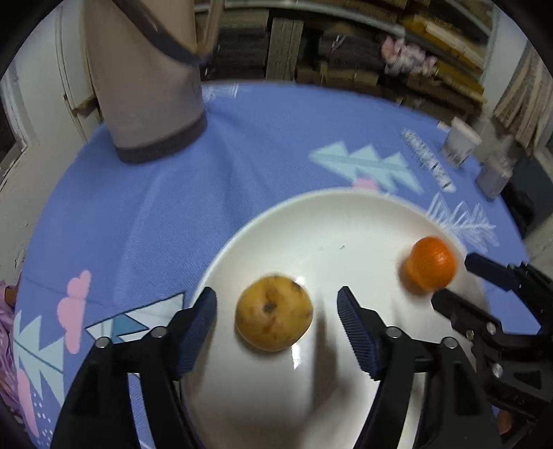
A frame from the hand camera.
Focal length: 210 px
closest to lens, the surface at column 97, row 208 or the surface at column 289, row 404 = surface at column 289, row 404
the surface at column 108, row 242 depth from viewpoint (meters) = 0.172
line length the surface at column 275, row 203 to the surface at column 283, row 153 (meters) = 0.086
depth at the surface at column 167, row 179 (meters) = 0.223
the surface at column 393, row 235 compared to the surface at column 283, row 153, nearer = surface at column 393, row 235
